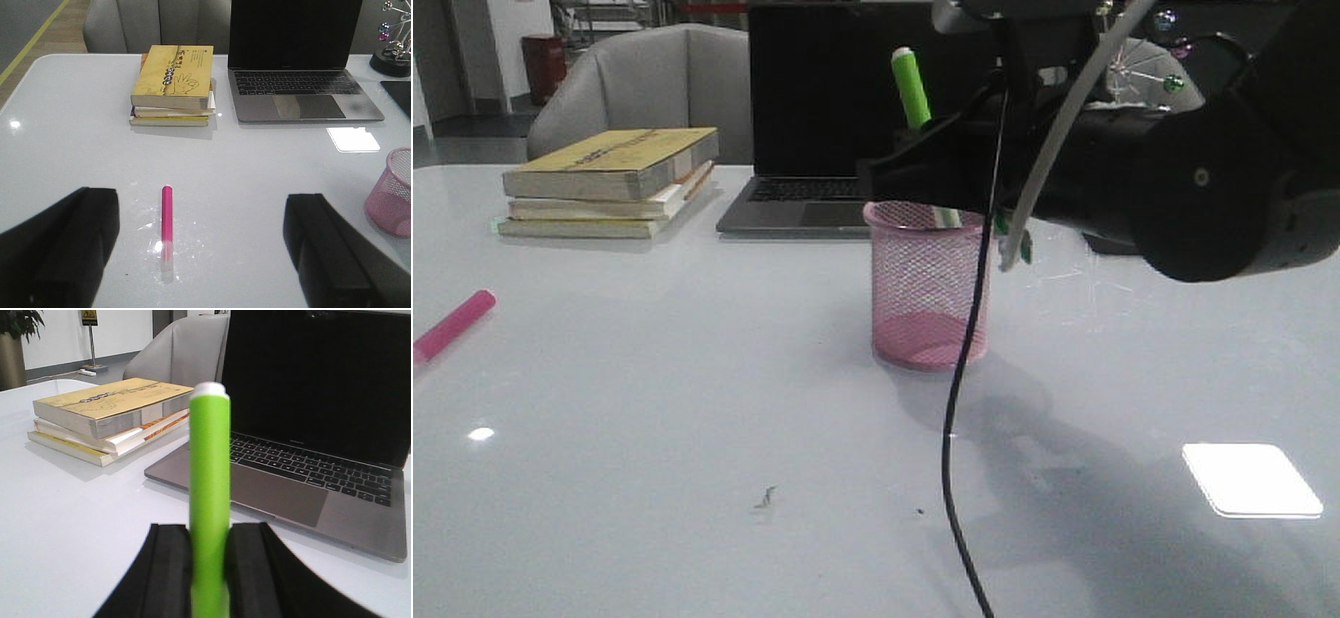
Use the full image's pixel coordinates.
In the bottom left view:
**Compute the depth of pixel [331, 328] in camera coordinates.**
47 cm

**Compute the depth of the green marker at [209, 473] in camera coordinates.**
11 cm

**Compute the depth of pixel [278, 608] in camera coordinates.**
8 cm

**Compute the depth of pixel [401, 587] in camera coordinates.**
30 cm

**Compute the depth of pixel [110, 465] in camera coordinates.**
46 cm

